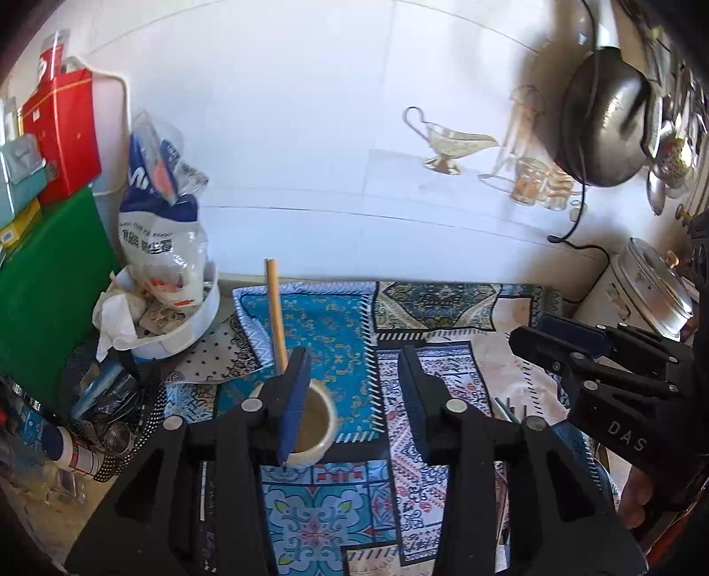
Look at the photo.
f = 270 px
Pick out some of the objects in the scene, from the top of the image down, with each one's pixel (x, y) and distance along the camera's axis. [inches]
- plastic food bag: [164, 243]; 9.7 in
- wooden chopstick: [278, 345]; 9.9 in
- white ceramic cup: [319, 421]; 9.7 in

